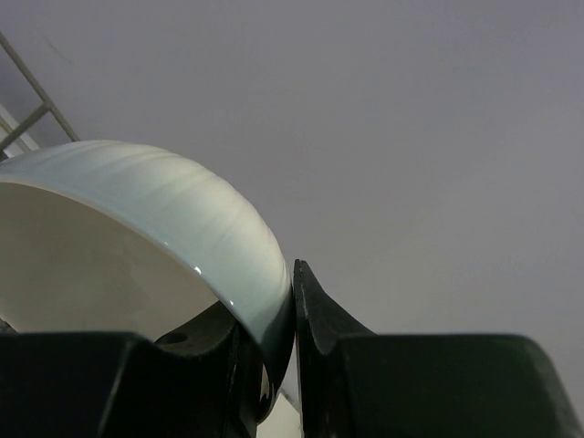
The range from the camera to point x=268, y=22 is 28.2 centimeters.
From where the picture was taken, point x=2, y=105 is about 38.2 centimeters away.
The glossy pale white bowl located at x=137, y=210 and point x=268, y=22 sit about 25.2 centimeters from each other.
